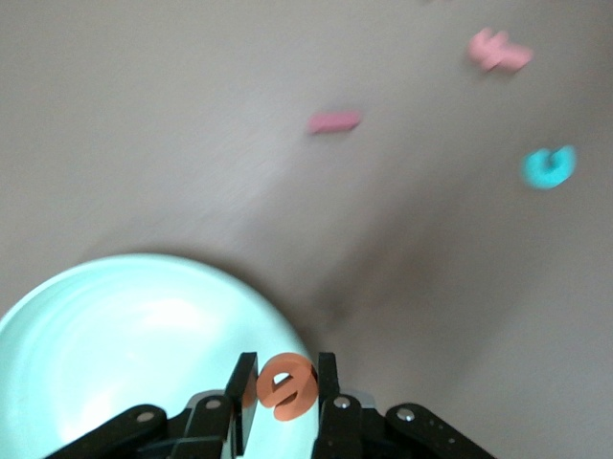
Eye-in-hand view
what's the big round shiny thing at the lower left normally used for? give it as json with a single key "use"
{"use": "holding or serving food"}

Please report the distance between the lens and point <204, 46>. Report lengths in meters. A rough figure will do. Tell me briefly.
Maybe 0.21 m.

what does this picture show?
a black gripper holds an orange letter e over the edge of a turquoise plate, with two pink pieces and a blue c-shaped piece lying on a grey surface.

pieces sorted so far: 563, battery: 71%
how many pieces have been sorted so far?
563 pieces

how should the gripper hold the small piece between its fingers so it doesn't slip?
gently but firmly, from both sides

